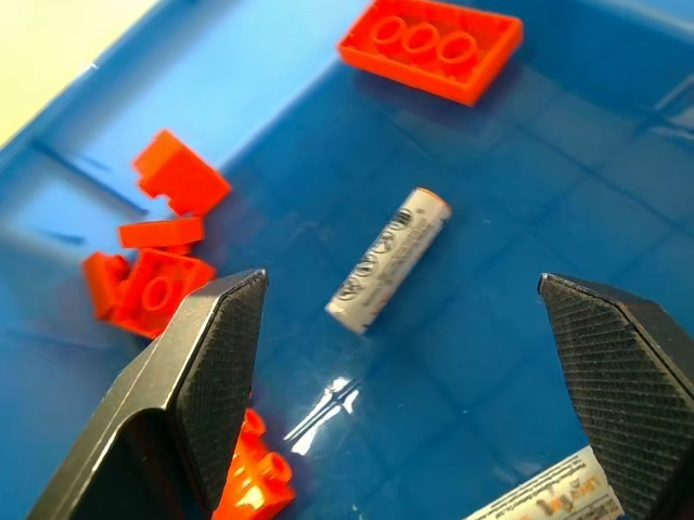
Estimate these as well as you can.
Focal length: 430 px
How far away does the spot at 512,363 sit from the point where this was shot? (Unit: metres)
0.115 m.
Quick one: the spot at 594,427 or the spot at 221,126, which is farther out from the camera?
The spot at 221,126.
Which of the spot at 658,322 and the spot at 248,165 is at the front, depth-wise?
The spot at 658,322.
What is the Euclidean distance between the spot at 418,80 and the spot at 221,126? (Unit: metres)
0.082 m.
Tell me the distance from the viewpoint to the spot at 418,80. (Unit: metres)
0.156 m.
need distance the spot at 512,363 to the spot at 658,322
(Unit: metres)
0.049 m.
